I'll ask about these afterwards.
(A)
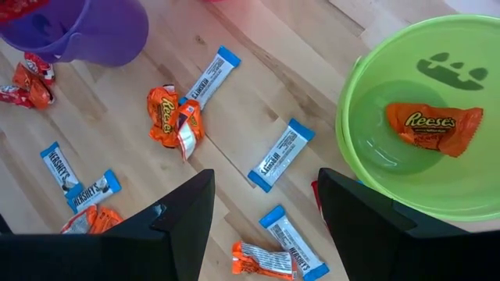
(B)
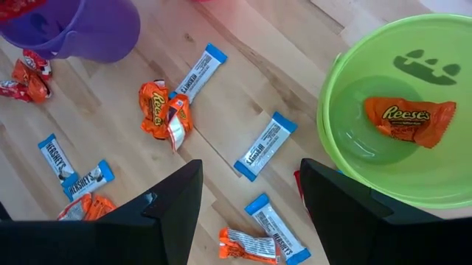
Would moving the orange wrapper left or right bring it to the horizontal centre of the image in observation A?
Left.

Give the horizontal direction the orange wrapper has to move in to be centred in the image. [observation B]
Left.

